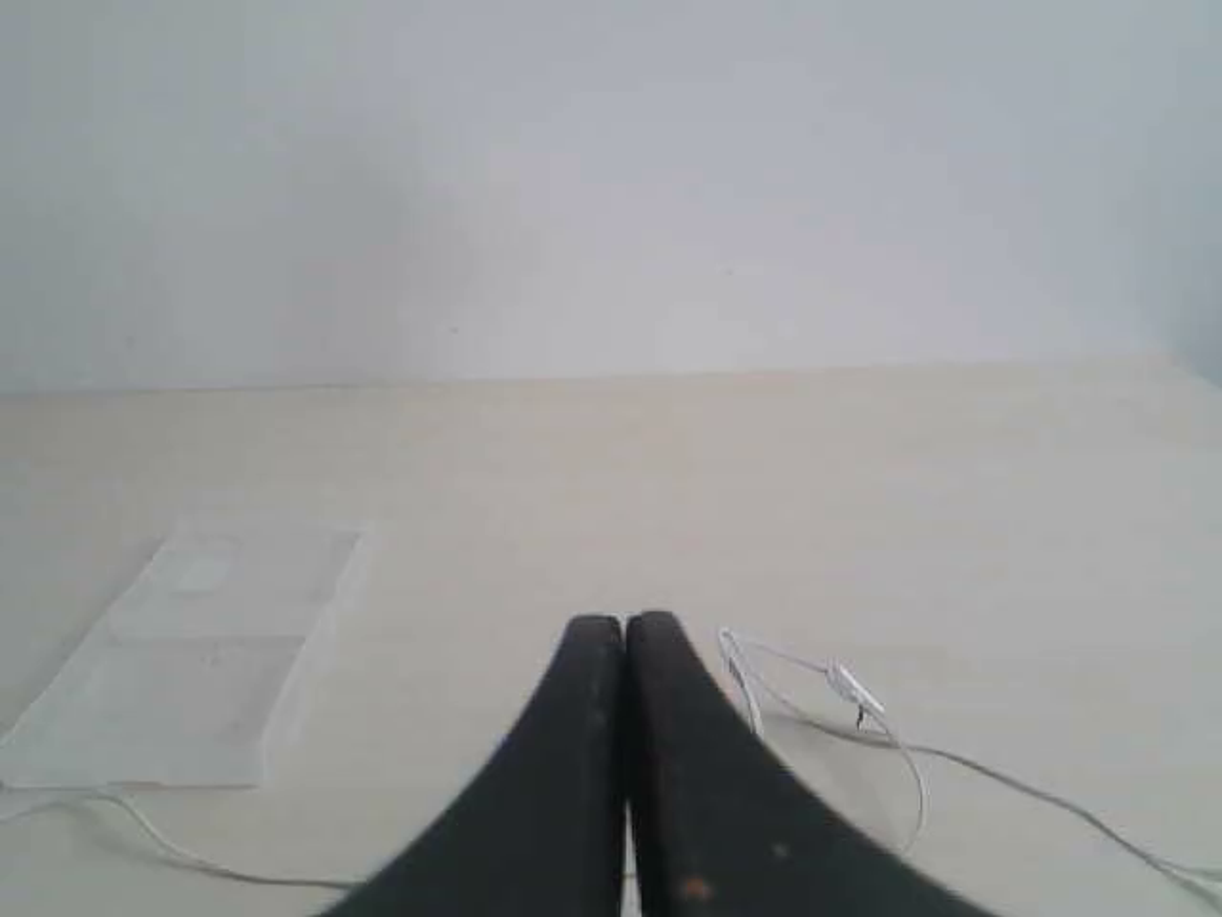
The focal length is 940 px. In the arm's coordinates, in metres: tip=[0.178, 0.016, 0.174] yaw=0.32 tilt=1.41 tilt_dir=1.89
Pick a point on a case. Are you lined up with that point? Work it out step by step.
Case: at (193, 652)
Spot straight below the gripper: below the image
Offset right in the image ≈ -0.196 m
Offset up in the image ≈ 0.248 m
Image right, in the arm's axes = (cos(yaw), sin(yaw)) = (cos(0.32), sin(0.32)) = (0.949, 0.315)
Image up, in the arm's axes = (-sin(yaw), cos(yaw)) = (-0.315, 0.949)
Move = offset right × image right + offset up × image up = -0.196 × (0.949, 0.315) + 0.248 × (-0.315, 0.949) = (-0.264, 0.174) m
New position = tip + move = (0.178, 0.016) + (-0.264, 0.174) = (-0.086, 0.190) m
Distance to move = √((-0.264)² + 0.174²) = 0.316 m
Lined up (within 0.02 m)? 0.316 ≥ 0.02, so no
